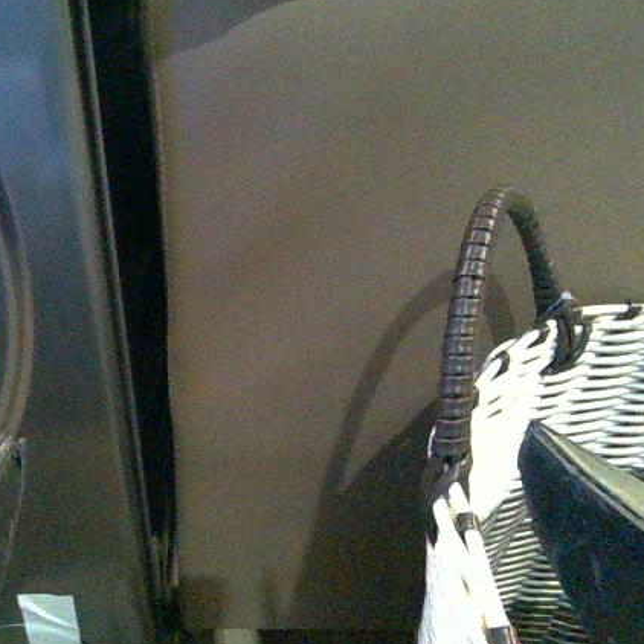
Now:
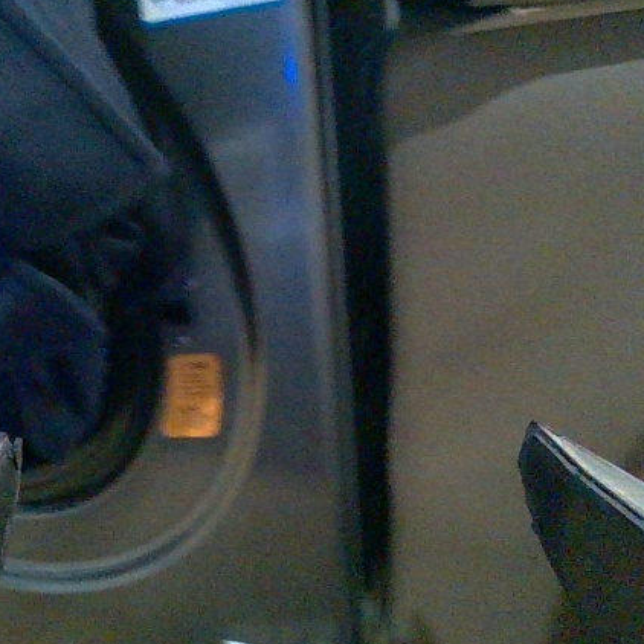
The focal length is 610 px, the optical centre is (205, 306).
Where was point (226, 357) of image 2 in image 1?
out of view
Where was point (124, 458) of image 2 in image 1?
out of view
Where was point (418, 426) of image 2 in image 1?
[194, 357]
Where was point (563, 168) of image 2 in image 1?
[315, 95]
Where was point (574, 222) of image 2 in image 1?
[325, 148]
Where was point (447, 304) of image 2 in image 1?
[216, 232]
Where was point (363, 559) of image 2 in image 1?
[148, 494]
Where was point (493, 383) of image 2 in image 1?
[260, 309]
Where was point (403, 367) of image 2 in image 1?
[177, 297]
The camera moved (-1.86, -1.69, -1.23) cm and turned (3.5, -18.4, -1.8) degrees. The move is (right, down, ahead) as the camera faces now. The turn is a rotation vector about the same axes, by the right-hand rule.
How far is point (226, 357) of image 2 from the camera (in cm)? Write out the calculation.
Match in image 1: out of view, so can't triangulate
Estimated depth ≈ 34.8 cm
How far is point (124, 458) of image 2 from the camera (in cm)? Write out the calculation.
Match in image 1: out of view, so can't triangulate
Estimated depth ≈ 41.7 cm
